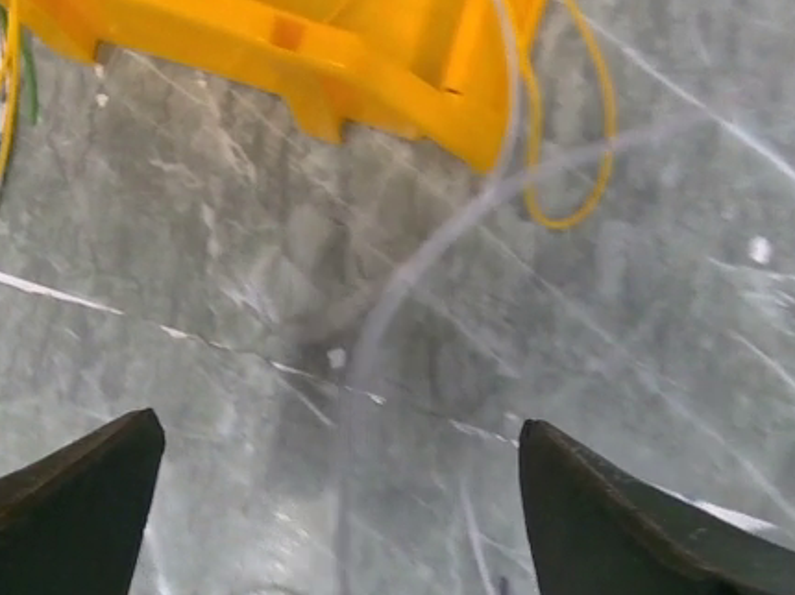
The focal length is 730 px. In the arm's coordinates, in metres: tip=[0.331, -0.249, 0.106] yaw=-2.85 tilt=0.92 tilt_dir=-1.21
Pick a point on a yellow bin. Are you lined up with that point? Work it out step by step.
Yellow bin: at (337, 6)
Going straight down, the gripper lands at: (374, 412)
Gap right in the picture ≈ -0.013 m
Gap up in the picture ≈ 0.137 m
Picture right, in the arm's axes = (cos(yaw), sin(yaw)) = (cos(-2.85), sin(-2.85)) = (-0.958, -0.287)
Picture up, in the arm's axes = (-sin(yaw), cos(yaw)) = (0.287, -0.958)
Move = gap right × picture right + gap up × picture up = -0.013 × (-0.958, -0.287) + 0.137 × (0.287, -0.958) = (0.052, -0.128) m
Goal = tip + move = (0.331, -0.249) + (0.052, -0.128) = (0.383, -0.377) m
Length of the move = √(0.052² + (-0.128)²) = 0.138 m
Lined up (within 0.02 m)? 0.138 ≥ 0.02, so no
